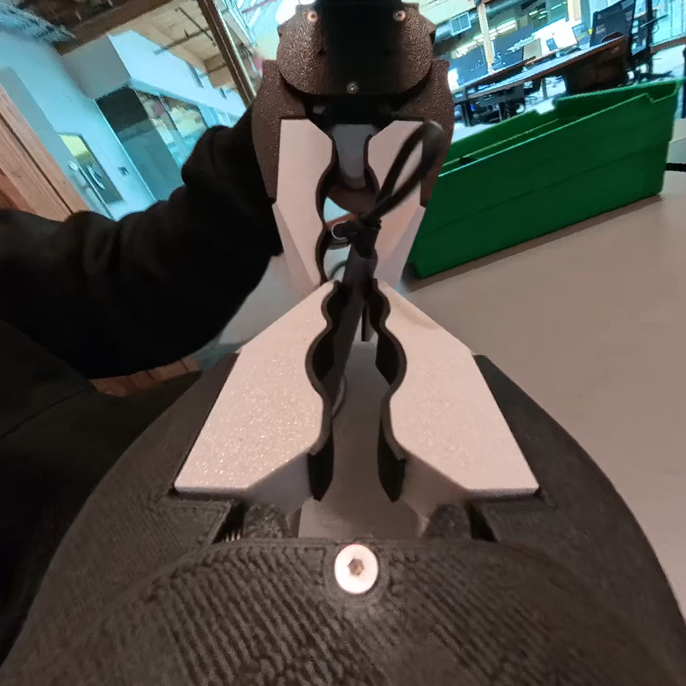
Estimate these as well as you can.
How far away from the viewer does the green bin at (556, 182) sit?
The depth is 342 mm.
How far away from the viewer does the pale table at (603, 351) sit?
The depth is 220 mm.
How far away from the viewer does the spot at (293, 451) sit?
The depth is 72 mm.
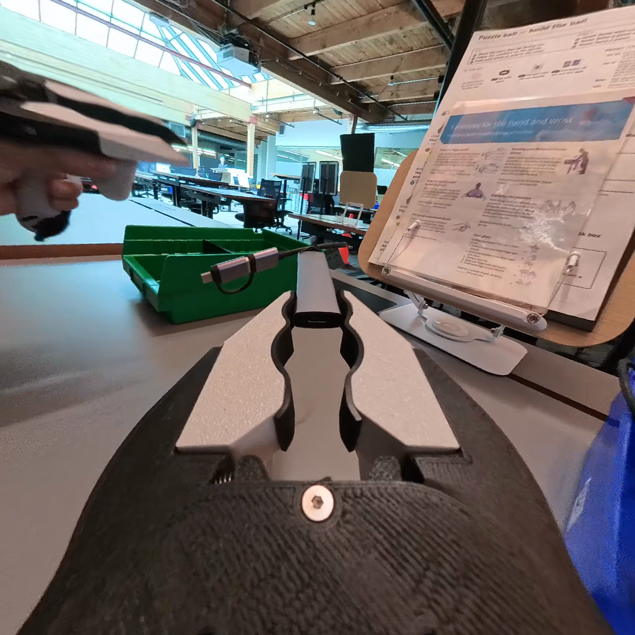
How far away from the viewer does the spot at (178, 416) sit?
The depth is 69 mm.
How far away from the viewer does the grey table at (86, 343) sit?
The depth is 312 mm.
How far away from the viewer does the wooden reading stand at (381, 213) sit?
The depth is 458 mm.
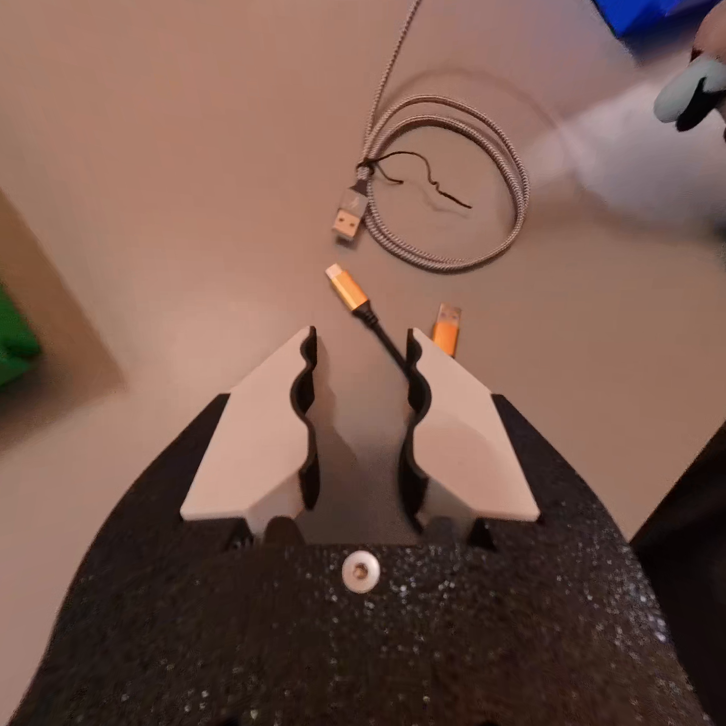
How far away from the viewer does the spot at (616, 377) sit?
The depth is 189 mm.
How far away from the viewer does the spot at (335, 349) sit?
The depth is 162 mm.
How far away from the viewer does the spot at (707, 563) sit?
The depth is 183 mm.
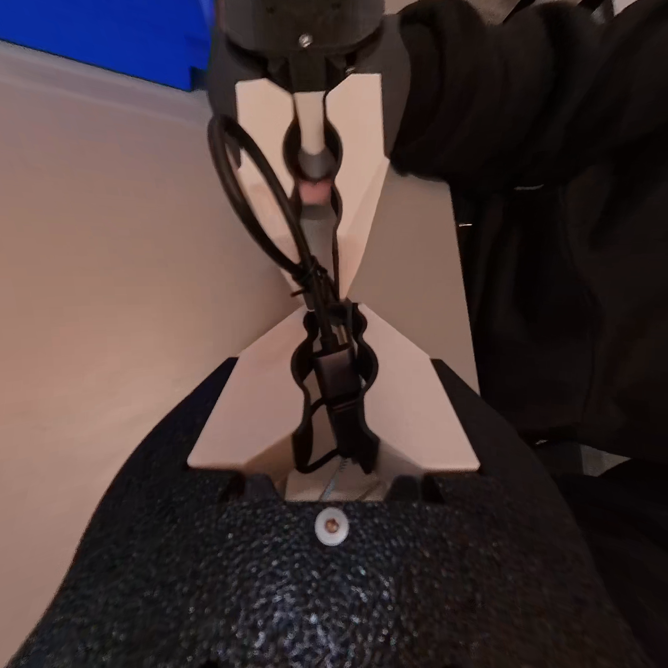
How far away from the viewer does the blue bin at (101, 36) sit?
The depth is 171 mm.
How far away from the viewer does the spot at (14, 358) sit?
The depth is 172 mm.
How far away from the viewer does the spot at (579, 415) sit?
The depth is 269 mm.
